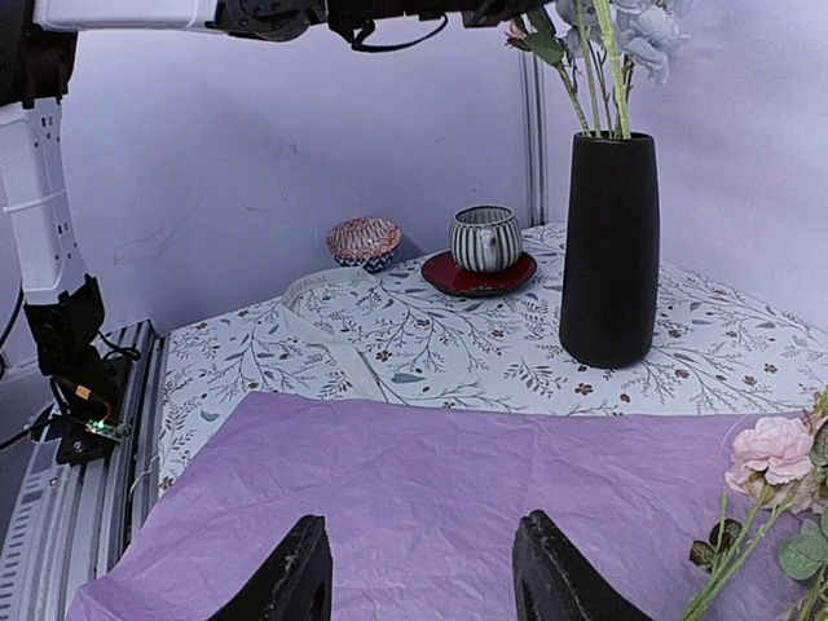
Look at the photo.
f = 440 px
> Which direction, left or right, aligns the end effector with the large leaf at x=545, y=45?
My answer: right.
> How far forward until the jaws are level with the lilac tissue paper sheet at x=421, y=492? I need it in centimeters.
15.0 cm or so.
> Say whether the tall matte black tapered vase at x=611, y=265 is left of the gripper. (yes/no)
No
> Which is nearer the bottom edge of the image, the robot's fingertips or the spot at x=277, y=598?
The spot at x=277, y=598 is nearer the bottom of the image than the robot's fingertips.
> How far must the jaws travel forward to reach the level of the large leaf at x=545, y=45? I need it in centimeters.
Approx. 32.7 cm.
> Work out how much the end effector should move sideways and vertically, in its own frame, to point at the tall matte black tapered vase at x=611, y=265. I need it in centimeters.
Move 16.6 cm right and 2.9 cm down.
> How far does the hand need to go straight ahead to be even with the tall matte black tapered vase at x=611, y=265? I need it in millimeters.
Roughly 268 mm.
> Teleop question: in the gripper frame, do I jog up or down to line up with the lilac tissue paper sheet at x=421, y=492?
It's down.
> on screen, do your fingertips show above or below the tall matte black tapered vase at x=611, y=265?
In the image, the fingertips are below the tall matte black tapered vase at x=611, y=265.
